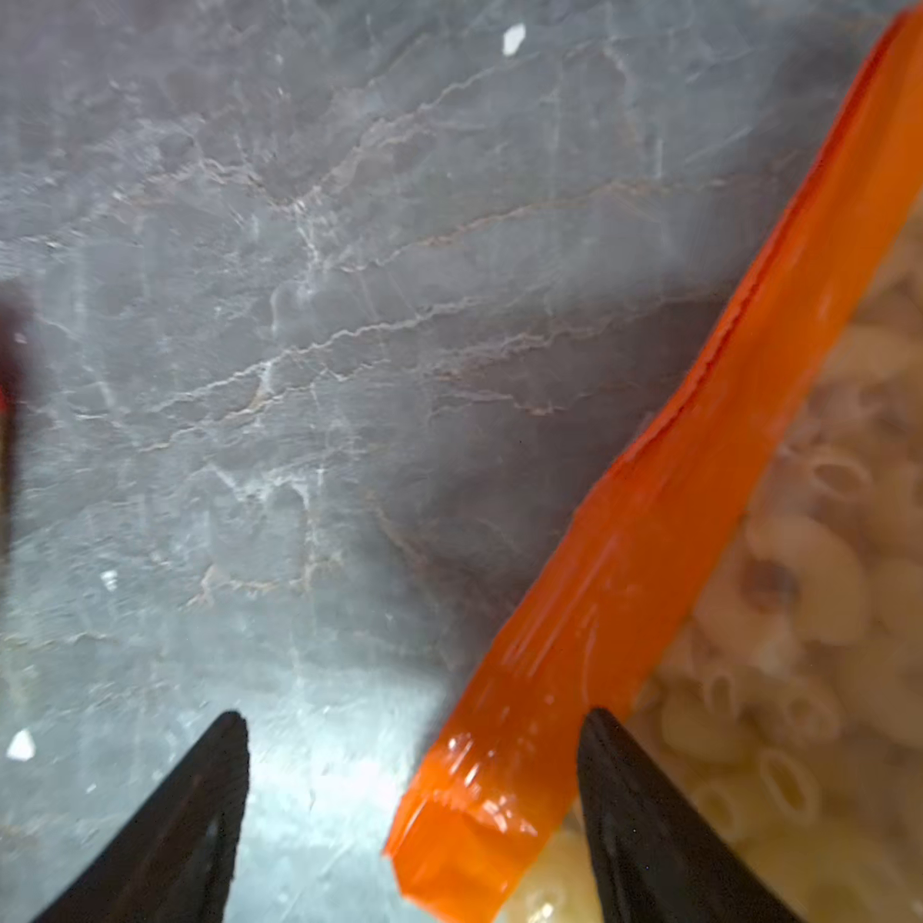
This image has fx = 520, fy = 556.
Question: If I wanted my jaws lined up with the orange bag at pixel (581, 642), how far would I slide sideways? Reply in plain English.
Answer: Relative to the jaws, the side-to-side position of the orange bag at pixel (581, 642) is 3.7 cm right.

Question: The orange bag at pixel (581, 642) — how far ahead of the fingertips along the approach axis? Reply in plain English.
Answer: Projected onto the approach axis, the distance from the fingertips to the orange bag at pixel (581, 642) comes to 1.6 cm.

